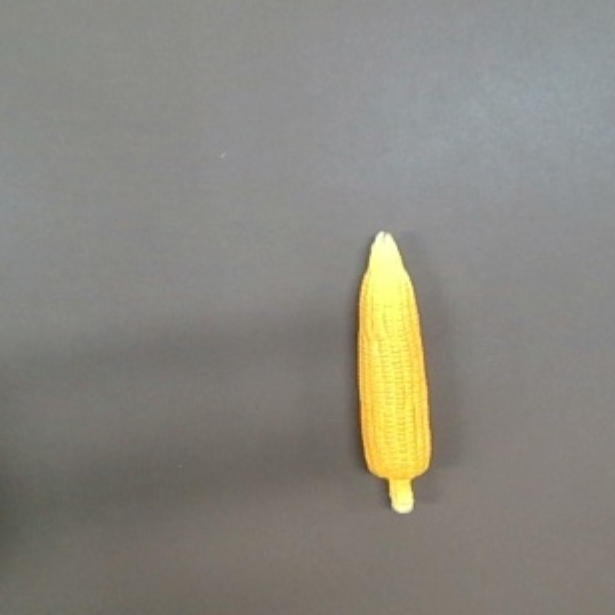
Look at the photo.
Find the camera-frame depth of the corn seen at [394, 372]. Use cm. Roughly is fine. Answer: About 55 centimetres
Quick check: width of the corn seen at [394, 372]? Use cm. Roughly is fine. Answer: About 5 centimetres
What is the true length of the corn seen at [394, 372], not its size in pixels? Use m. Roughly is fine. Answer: About 0.21 metres
